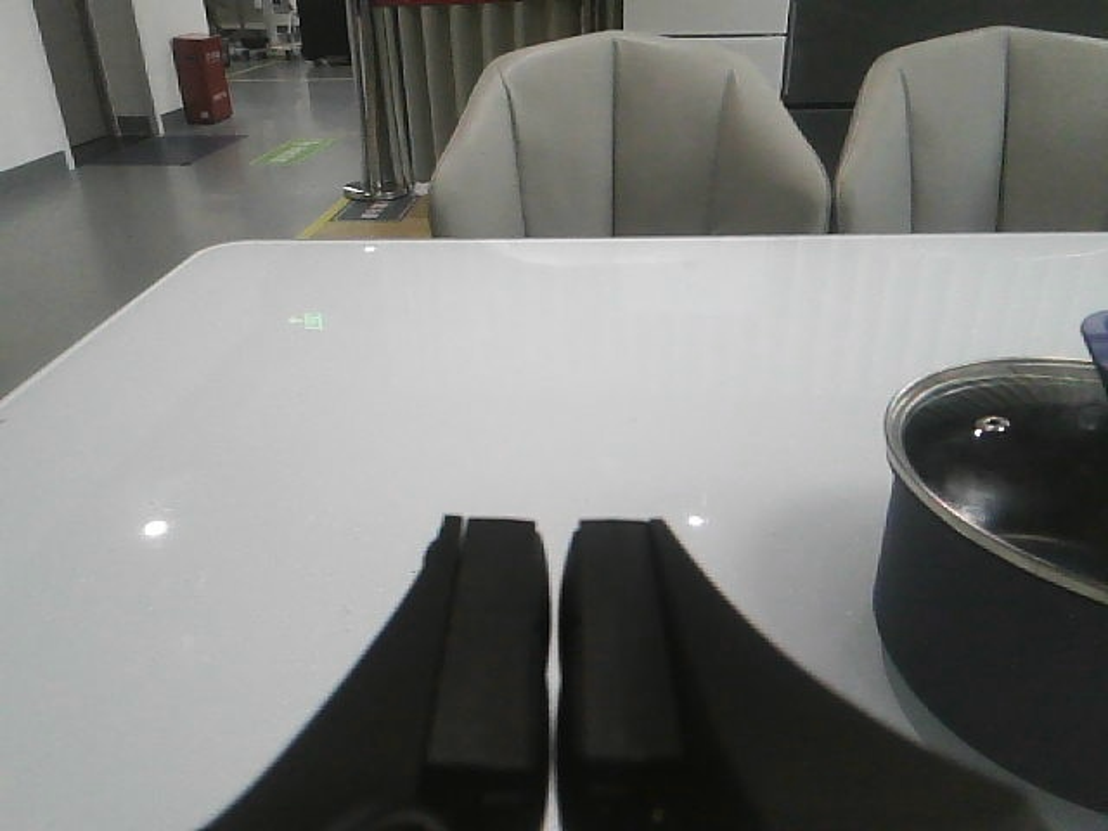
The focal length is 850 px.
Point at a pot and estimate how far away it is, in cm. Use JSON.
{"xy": [991, 589], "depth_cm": 26.7}
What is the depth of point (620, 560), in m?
0.104
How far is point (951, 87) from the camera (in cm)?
108.1
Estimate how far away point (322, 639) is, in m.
0.358
